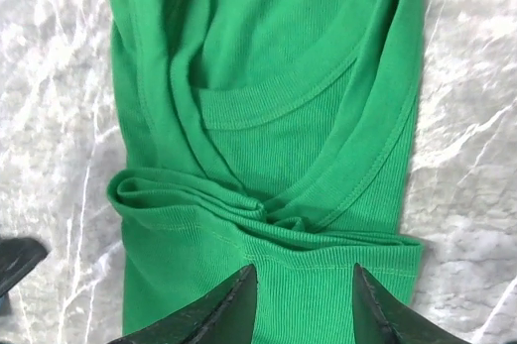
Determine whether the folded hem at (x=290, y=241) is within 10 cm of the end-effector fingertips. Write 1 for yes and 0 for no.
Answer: 1
